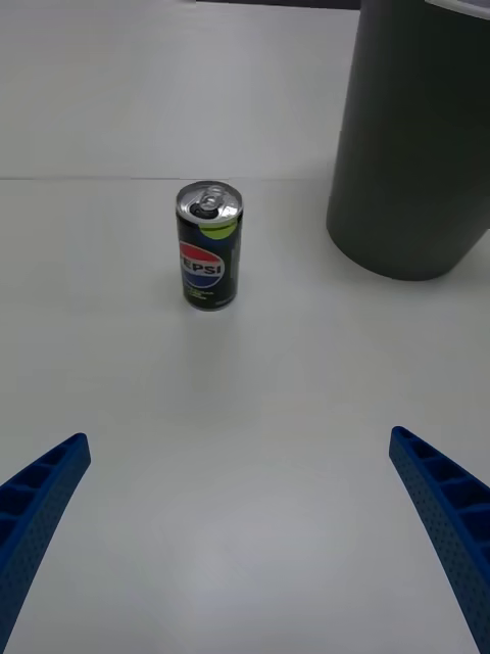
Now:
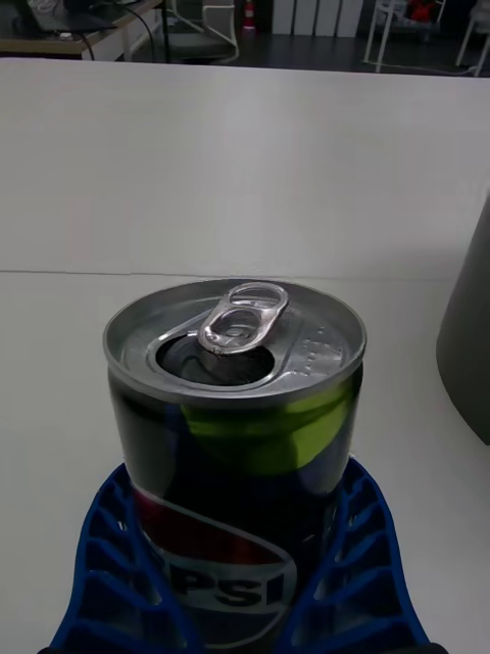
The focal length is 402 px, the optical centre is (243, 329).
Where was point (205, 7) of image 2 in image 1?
out of view
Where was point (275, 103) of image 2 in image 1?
[245, 44]
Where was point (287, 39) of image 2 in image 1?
out of view
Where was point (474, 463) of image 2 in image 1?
[334, 258]
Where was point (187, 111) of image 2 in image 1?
[178, 53]
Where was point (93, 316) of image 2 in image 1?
[154, 201]
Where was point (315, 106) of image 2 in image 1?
[277, 47]
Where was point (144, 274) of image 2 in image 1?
[175, 179]
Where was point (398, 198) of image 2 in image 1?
[326, 129]
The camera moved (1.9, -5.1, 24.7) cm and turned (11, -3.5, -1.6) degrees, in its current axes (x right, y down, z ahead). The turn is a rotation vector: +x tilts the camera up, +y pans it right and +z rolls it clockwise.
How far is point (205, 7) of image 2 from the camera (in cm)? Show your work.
In image 1: out of view, so can't triangulate
Estimated depth: about 268.7 cm
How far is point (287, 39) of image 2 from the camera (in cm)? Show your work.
In image 1: out of view, so can't triangulate
Estimated depth: about 401.4 cm
